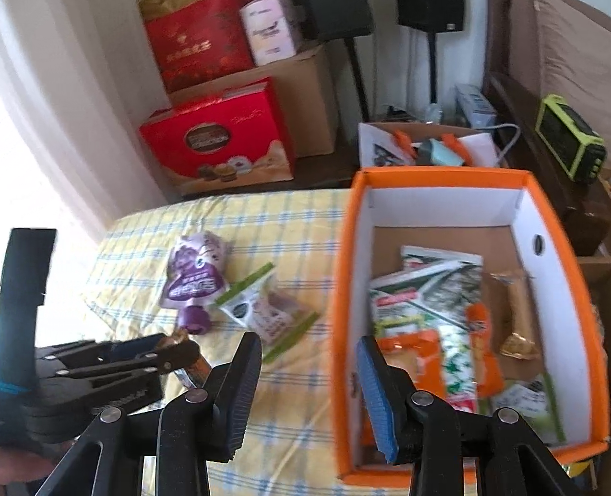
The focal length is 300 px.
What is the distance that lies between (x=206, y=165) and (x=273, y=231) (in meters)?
0.42

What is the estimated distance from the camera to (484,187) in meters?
0.24

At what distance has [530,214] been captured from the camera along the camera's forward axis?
222mm

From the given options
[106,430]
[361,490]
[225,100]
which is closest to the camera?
[106,430]

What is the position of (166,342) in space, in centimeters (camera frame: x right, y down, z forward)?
(-11.3, 7.5, 21.3)

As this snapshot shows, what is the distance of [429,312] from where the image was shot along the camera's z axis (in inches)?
7.68

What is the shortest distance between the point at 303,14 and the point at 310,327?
2.642 feet

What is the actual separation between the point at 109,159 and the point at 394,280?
54.8cm

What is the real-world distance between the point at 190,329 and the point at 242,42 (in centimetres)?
60.4

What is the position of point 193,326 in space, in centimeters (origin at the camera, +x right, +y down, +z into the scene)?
(-10.6, 7.4, 26.0)

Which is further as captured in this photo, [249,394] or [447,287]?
[447,287]

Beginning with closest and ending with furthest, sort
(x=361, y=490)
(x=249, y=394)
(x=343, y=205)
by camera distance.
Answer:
(x=249, y=394)
(x=361, y=490)
(x=343, y=205)

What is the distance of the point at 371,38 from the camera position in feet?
2.39

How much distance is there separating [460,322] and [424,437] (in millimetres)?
142

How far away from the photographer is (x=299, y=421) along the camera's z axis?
204mm

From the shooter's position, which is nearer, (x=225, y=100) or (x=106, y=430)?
(x=106, y=430)

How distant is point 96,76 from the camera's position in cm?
38.1

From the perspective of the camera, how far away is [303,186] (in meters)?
0.67

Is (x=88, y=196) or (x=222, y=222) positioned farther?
(x=88, y=196)

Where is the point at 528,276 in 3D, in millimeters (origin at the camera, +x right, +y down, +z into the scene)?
(217, 24, 228)

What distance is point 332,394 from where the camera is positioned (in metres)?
0.15

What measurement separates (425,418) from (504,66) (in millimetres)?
1034

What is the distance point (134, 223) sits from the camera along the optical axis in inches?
16.87
